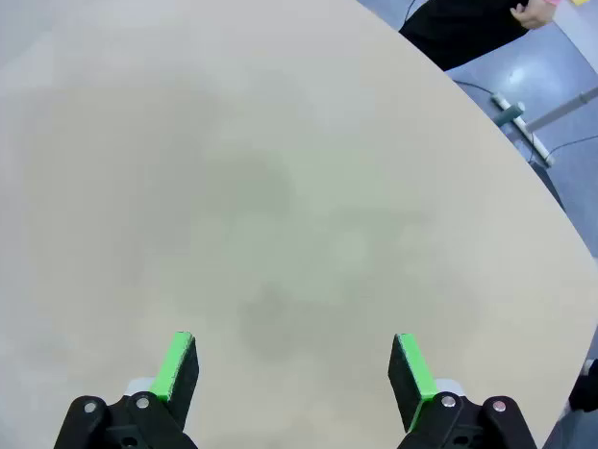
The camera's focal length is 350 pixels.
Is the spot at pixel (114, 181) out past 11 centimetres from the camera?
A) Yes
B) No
A
